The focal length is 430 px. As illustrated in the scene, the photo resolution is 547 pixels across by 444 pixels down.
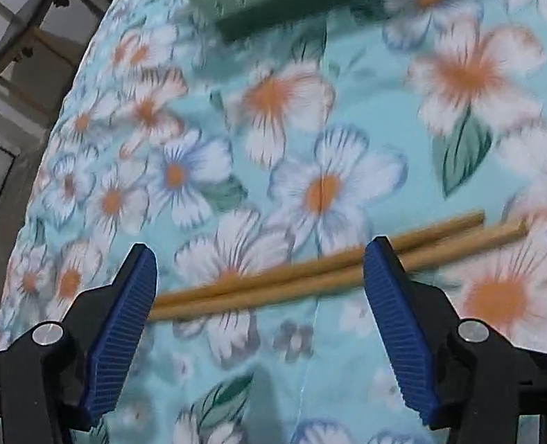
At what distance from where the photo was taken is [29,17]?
4.038 ft

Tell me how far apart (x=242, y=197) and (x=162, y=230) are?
0.056 meters

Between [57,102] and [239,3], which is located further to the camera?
[57,102]

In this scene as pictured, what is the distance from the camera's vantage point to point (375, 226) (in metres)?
0.172

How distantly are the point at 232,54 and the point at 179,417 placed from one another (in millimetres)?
220

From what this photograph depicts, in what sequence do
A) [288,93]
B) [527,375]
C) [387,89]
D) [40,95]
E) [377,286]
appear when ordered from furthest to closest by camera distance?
[40,95]
[288,93]
[387,89]
[377,286]
[527,375]

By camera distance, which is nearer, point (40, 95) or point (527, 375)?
point (527, 375)

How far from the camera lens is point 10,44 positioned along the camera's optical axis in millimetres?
1252

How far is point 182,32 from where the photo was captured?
0.301 meters

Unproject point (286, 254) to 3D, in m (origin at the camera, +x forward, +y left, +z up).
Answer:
(0.189, -0.006, -0.014)

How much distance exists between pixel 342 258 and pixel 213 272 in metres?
0.067

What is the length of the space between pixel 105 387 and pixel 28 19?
5.308 ft

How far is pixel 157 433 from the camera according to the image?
0.182 metres

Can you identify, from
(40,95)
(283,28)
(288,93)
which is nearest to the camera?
(288,93)

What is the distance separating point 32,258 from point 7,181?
1.812 m

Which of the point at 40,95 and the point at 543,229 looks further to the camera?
the point at 40,95

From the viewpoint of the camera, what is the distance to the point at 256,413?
164 mm

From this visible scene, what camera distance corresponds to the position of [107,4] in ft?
4.441

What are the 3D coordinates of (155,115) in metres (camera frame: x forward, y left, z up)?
(0.278, 0.081, 0.072)

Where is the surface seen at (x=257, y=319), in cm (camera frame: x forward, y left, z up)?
(18.4, 0.7, -4.3)

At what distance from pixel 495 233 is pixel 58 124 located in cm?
37.1

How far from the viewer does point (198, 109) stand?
258mm

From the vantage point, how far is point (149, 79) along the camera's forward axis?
0.965 ft
